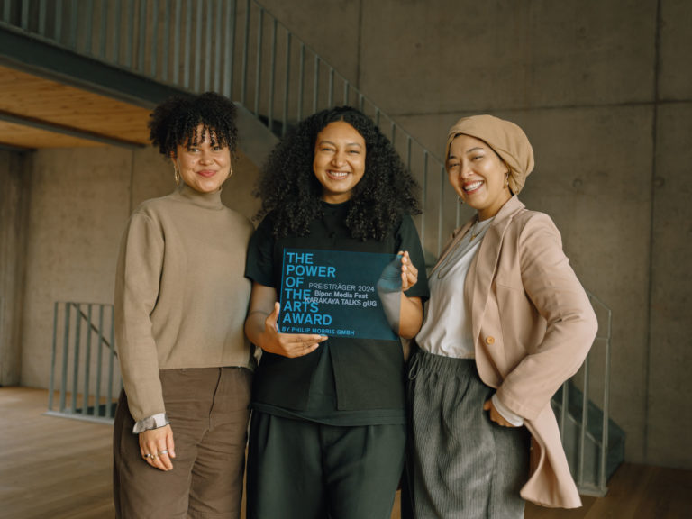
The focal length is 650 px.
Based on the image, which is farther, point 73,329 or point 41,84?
point 73,329

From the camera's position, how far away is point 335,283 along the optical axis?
1.65 metres

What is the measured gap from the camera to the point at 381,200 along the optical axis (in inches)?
71.7

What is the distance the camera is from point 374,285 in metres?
1.64

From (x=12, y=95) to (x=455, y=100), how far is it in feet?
12.2

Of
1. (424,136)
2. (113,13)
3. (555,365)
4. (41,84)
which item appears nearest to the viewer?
(555,365)

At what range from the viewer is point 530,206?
5.57m

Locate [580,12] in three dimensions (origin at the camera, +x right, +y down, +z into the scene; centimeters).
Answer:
(197, -207, 543)

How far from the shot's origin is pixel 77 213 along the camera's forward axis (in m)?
7.79

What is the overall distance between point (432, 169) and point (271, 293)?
4.38 meters

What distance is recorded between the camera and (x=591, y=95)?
5391 millimetres

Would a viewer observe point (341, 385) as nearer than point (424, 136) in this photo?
Yes

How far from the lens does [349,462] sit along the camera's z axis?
1.71m

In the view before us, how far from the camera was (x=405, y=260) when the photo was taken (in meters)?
1.63

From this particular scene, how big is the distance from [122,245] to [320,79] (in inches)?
196

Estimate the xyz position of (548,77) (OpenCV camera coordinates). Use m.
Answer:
(1.73, -1.56, 5.54)

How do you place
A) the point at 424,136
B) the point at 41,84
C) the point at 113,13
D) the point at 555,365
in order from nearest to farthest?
the point at 555,365 < the point at 41,84 < the point at 424,136 < the point at 113,13

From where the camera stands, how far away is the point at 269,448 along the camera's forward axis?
5.79ft

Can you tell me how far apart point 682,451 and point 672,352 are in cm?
79

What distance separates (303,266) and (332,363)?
0.28 metres

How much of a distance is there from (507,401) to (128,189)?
667cm

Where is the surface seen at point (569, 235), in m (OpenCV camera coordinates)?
(1.88, -0.20, 5.45)

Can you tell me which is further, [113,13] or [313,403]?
[113,13]
